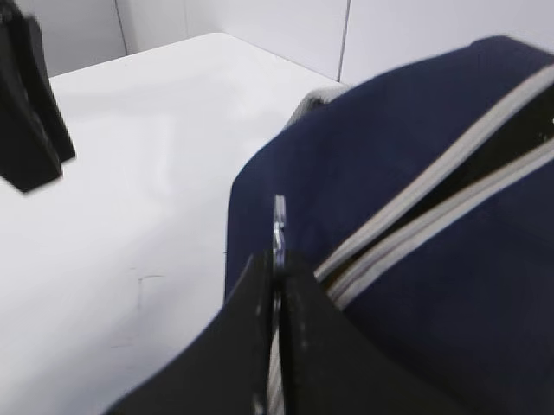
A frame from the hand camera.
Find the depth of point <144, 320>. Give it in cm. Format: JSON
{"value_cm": 33.8}
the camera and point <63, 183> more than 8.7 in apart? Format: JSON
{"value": true}
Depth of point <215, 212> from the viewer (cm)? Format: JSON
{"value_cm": 43.0}
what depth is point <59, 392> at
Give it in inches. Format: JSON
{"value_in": 11.7}
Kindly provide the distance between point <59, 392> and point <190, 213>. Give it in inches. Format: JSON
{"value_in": 7.3}
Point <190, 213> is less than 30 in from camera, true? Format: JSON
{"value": true}
